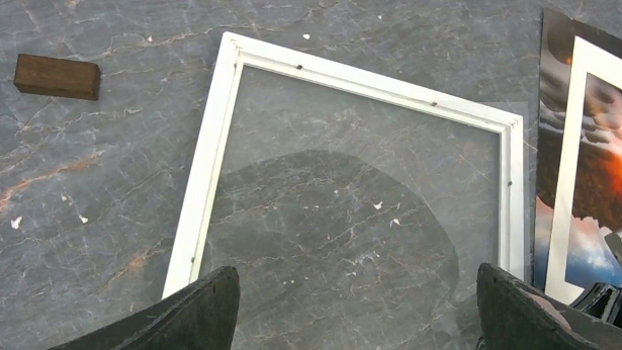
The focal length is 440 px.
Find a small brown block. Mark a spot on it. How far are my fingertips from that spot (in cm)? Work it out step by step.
Where the fingertips would meet: at (356, 275), depth ≈ 14.9 cm
Small brown block: at (53, 77), depth ≈ 37.1 cm
Ahead = object depth - fingertip depth = 37.1 - 14.9 = 22.2 cm
Right of the fingertips ≈ -26.3 cm
Down from the fingertips ≈ -14.2 cm
Distance = √(ahead² + right² + down²) = √(22.2² + (-26.3)² + (-14.2)²) = 37.2 cm
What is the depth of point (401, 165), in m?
0.473
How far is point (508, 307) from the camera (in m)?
0.117
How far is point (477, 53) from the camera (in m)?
0.547
